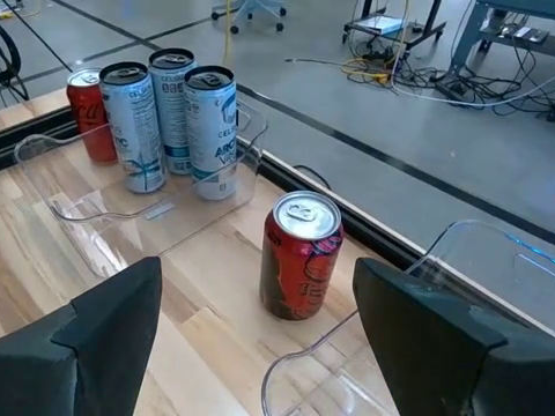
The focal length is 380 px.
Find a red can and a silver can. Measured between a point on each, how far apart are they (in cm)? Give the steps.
Red can: at (82, 90), depth ≈ 48.0 cm
Silver can: at (172, 61), depth ≈ 43.0 cm
Offset across the image ≈ 12.3 cm
Depth offset = 48.0 - 43.0 = 5.0 cm
Total distance = √(offset across the image² + depth offset²) = √(12.3² + 5.0²) = 13.3 cm
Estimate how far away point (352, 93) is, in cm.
244.0
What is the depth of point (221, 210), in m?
0.48
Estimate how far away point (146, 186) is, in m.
0.49
